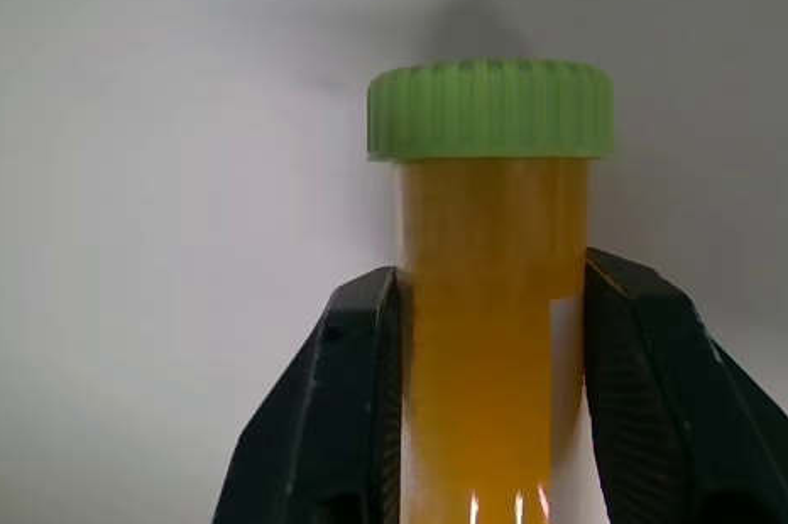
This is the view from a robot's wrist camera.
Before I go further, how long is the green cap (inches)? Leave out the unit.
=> 1.2
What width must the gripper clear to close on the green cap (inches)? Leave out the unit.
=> 0.4
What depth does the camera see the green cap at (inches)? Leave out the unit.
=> 3.1
